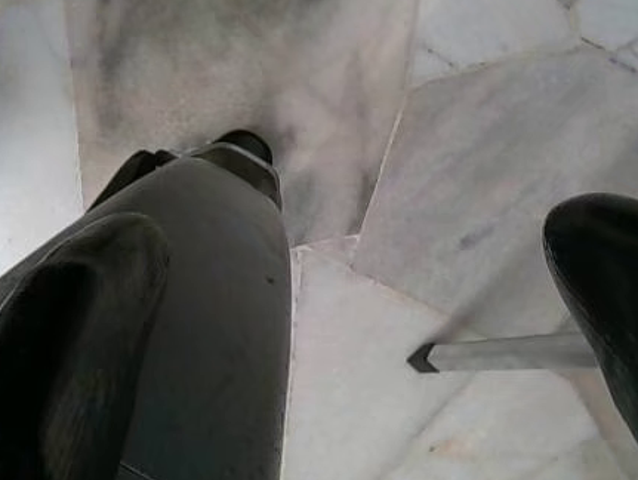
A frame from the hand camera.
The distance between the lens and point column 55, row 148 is 55 centimeters.
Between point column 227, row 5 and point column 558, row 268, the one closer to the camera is point column 558, row 268.
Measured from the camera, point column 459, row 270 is 63 centimeters away.
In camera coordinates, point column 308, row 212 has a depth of 60 centimeters.
